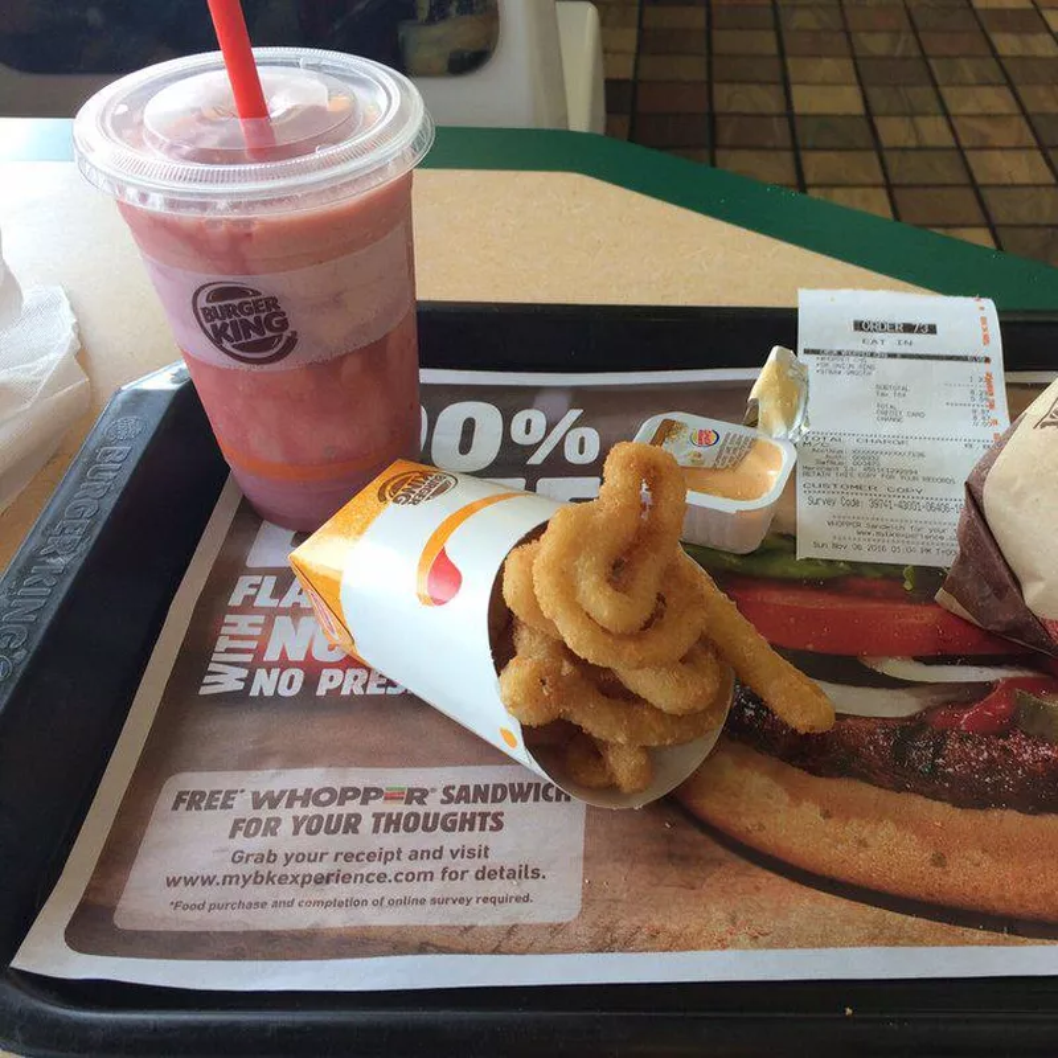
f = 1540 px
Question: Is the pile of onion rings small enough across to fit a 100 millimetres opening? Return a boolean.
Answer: true

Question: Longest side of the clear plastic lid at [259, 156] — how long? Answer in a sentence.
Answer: It's 100 millimetres long.

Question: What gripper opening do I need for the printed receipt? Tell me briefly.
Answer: Around 66 millimetres, I'd say.

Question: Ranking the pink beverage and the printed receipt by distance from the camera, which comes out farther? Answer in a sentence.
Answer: My answer is the printed receipt.

